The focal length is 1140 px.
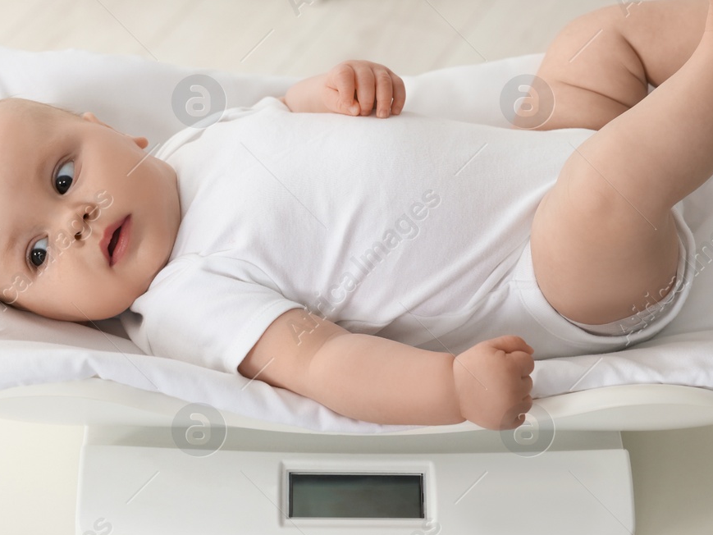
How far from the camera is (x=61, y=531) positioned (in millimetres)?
875

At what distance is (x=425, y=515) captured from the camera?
831 millimetres

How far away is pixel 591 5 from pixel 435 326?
4.44 feet

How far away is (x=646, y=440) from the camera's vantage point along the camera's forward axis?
3.06 feet

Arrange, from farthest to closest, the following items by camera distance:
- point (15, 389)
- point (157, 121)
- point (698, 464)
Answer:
point (157, 121)
point (698, 464)
point (15, 389)

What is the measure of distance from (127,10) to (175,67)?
1.07 metres

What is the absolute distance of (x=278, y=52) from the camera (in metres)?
2.08

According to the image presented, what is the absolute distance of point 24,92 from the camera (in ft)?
3.67

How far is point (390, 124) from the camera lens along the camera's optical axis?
1.05 metres

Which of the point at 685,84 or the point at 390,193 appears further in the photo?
the point at 390,193

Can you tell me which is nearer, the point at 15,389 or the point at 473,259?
the point at 15,389

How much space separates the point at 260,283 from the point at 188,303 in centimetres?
7

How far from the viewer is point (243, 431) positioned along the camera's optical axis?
87 centimetres

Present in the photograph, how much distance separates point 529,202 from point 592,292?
12cm

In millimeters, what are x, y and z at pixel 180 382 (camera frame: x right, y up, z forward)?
(-126, -83, 818)

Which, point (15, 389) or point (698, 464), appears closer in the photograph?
point (15, 389)

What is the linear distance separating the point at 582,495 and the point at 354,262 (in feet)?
0.97

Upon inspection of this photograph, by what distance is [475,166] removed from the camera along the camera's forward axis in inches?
40.2

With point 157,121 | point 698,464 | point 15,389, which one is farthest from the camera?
point 157,121

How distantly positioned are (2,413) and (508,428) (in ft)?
1.17

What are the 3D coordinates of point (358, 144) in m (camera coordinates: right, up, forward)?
(0.00, 0.11, 1.03)

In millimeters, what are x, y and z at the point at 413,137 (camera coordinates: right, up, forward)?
(52, 118, 1035)

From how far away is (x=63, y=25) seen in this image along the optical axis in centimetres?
211
